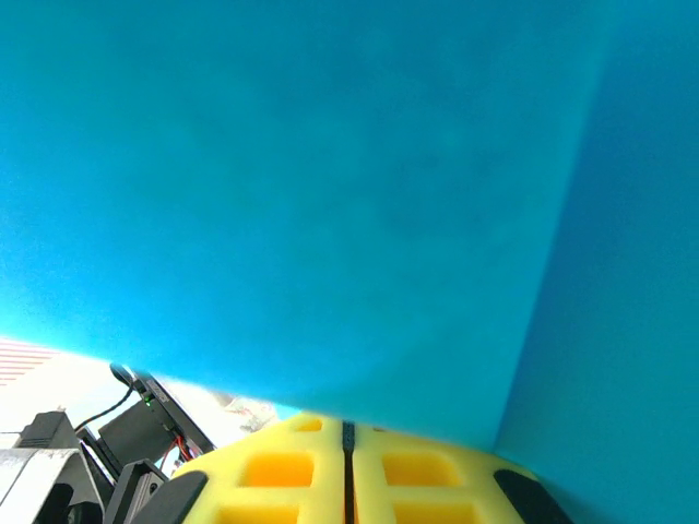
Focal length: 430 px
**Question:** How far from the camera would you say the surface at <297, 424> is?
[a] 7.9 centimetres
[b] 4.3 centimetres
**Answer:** [a]

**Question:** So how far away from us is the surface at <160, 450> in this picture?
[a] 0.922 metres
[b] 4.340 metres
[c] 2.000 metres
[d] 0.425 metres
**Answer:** [d]

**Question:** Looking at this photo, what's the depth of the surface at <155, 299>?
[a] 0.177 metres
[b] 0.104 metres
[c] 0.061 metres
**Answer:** [c]

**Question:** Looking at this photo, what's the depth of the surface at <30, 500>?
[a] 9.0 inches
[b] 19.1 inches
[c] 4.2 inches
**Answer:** [c]

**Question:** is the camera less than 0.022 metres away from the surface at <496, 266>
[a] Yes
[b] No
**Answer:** [b]

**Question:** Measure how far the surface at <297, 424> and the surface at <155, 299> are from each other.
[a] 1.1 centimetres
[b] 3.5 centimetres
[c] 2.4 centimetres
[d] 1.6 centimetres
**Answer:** [b]

